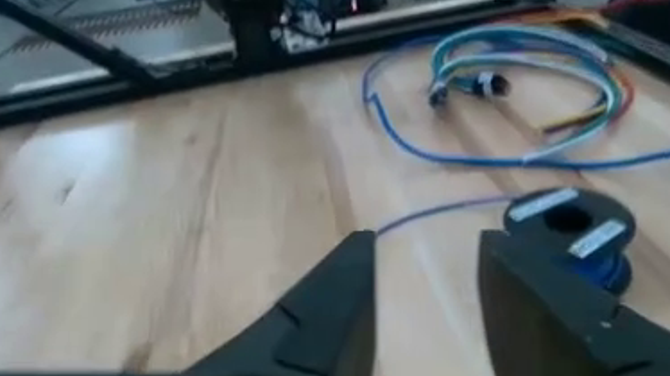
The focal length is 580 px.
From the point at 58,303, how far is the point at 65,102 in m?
0.39

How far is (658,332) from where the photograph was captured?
65 millimetres

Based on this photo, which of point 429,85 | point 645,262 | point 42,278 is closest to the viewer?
point 645,262

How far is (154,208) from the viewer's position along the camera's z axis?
0.47 meters

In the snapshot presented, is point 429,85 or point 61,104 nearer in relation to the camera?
point 429,85

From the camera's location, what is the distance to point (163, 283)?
37.7 centimetres

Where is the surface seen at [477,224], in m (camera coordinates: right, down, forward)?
(0.092, 0.023, 0.367)

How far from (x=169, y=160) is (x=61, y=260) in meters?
0.14

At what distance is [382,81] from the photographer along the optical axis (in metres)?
0.61

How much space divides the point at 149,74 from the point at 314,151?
1.012 feet

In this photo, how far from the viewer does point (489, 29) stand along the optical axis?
64.9cm

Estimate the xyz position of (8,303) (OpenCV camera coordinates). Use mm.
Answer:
(-211, 74, 391)

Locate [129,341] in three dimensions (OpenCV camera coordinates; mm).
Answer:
(-115, 86, 337)

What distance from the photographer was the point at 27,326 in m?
0.37

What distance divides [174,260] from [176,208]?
0.07 metres

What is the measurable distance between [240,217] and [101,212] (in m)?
0.13

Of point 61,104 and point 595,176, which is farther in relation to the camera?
point 61,104

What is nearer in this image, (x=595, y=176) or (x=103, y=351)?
(x=103, y=351)

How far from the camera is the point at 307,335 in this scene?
2.61 inches

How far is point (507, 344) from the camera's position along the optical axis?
8.8 centimetres

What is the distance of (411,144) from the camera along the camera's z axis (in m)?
0.48

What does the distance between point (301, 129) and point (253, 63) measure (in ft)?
0.64

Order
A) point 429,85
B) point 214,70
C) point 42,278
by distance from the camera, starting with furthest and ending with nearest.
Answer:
point 214,70 → point 429,85 → point 42,278
